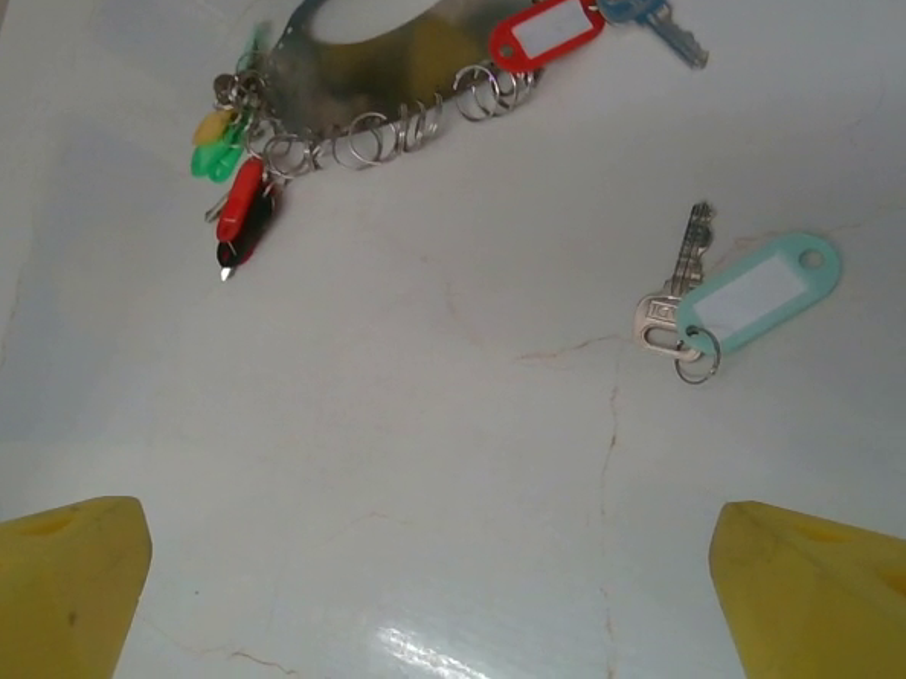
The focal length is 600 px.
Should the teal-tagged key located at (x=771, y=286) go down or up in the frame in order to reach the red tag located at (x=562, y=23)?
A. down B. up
B. up
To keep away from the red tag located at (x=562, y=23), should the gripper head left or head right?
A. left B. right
A. left
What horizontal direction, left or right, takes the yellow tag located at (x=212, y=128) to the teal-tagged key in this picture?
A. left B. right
B. right
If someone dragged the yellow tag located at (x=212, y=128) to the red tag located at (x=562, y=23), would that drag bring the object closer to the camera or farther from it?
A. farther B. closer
B. closer
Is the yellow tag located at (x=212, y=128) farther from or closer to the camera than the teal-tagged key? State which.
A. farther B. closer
A. farther
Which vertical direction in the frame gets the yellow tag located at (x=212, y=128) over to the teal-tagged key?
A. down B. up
A. down
